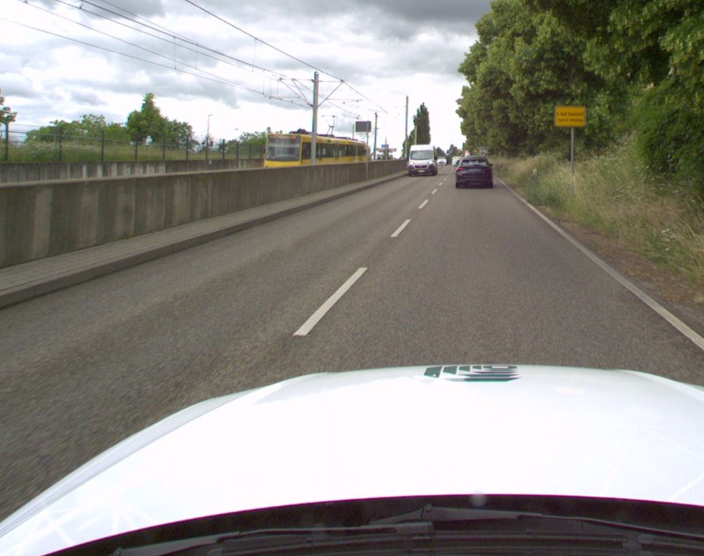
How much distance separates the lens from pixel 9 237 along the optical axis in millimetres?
8302

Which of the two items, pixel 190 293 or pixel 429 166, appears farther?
pixel 429 166

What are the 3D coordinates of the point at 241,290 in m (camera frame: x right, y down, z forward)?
(-1.20, 0.09, 7.11)

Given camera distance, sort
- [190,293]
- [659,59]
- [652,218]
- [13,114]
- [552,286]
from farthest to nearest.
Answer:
1. [13,114]
2. [652,218]
3. [659,59]
4. [190,293]
5. [552,286]

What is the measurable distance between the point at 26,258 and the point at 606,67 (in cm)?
886

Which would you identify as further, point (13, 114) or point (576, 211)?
point (13, 114)

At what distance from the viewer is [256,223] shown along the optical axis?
45.5 ft

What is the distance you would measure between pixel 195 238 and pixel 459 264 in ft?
17.3

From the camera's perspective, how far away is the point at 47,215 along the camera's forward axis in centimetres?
888

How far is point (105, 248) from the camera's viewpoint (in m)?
9.69

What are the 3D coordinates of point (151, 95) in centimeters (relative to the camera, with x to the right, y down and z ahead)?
(-1456, -1350, 4390)

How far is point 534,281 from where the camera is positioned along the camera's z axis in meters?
6.67

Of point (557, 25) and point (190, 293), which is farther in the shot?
point (557, 25)

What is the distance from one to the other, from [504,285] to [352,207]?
1143 cm

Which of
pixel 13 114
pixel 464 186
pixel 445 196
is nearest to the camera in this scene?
pixel 445 196

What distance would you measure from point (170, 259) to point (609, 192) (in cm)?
1106

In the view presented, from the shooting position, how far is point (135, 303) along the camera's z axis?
22.3 ft

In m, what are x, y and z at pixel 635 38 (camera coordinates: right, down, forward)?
(4.27, -3.47, 7.45)

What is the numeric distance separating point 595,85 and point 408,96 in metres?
34.1

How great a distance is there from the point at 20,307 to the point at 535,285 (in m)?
5.50

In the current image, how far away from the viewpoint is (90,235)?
987cm

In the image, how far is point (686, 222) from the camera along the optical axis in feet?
26.7

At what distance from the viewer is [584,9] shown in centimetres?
831
